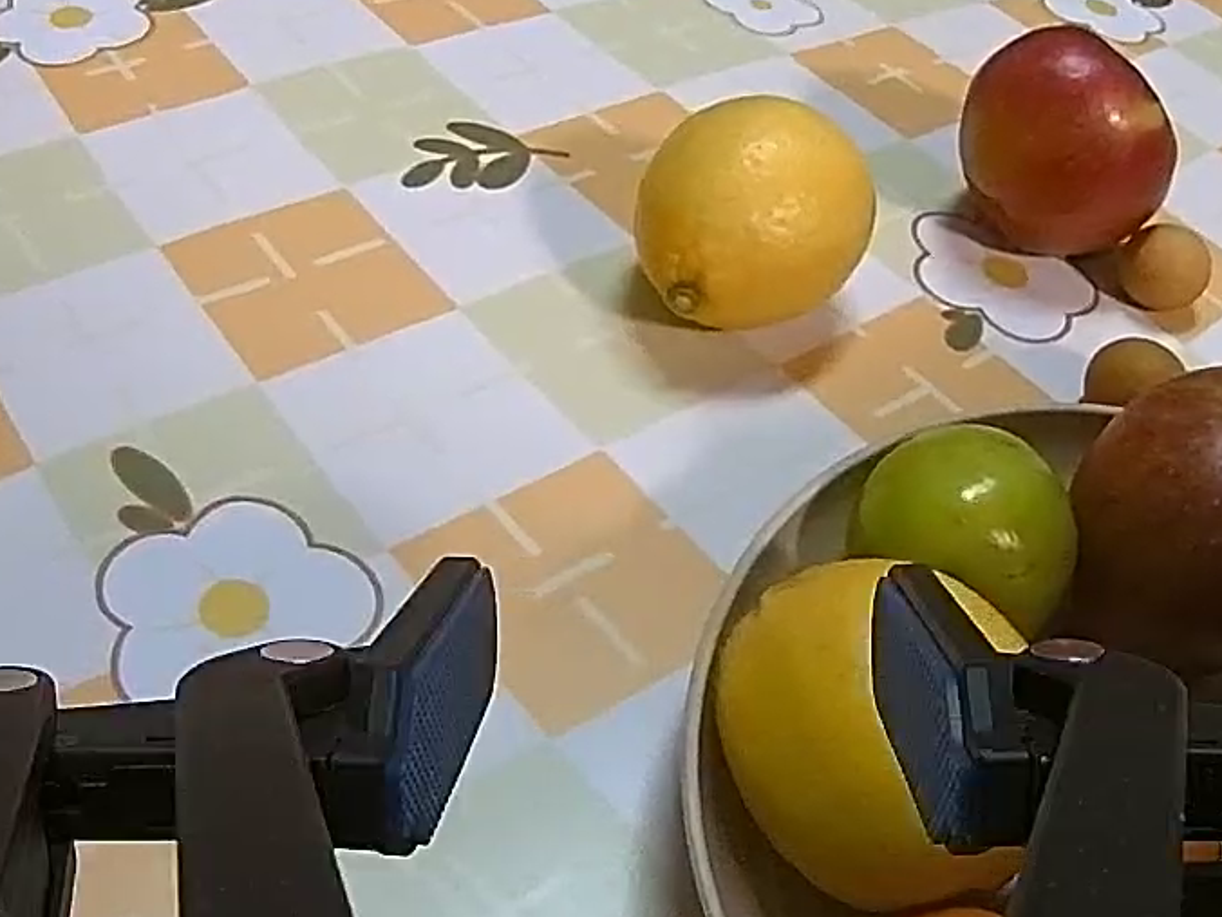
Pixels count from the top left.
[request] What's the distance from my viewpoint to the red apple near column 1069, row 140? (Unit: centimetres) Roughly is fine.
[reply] Roughly 35 cm.
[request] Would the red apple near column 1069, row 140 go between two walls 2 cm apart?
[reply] no
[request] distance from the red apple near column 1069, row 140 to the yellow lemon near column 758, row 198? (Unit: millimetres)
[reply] I'd say 95 mm.
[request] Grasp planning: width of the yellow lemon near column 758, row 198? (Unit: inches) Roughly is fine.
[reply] Approximately 2 in.
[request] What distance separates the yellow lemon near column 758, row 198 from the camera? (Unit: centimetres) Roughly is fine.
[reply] Maybe 31 cm.
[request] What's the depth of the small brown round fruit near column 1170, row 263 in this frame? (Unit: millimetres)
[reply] I'd estimate 362 mm.
